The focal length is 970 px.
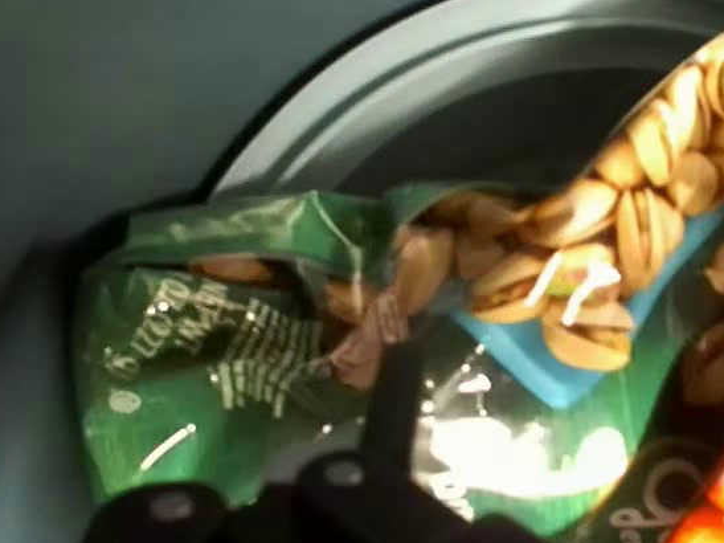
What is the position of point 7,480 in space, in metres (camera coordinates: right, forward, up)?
(-0.075, 0.225, -0.045)

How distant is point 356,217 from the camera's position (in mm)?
207

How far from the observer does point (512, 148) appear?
21.7 cm

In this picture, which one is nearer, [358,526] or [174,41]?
[358,526]

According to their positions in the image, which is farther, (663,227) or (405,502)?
(663,227)

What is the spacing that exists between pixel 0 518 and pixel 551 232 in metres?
0.135

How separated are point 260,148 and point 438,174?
40 millimetres

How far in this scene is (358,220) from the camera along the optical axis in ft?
0.678

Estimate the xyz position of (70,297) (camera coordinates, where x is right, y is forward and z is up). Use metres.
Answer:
(-0.064, 0.231, -0.006)

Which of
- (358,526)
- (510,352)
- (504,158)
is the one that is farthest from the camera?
(504,158)

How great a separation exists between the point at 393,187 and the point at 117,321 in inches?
2.47

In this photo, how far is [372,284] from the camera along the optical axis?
0.636 ft

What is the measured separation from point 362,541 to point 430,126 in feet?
0.429

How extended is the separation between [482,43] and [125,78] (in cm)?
7.6

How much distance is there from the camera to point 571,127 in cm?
21.5

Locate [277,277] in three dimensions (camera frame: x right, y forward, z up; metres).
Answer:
(-0.017, 0.205, -0.001)

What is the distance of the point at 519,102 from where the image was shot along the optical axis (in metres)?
0.217

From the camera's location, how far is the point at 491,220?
18.8 cm

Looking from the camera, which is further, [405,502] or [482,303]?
[482,303]

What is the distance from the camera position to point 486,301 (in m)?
0.178

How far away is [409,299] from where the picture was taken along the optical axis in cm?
18.8

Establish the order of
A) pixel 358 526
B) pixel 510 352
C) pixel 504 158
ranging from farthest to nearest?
pixel 504 158 → pixel 510 352 → pixel 358 526

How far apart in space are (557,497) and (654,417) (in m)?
0.024
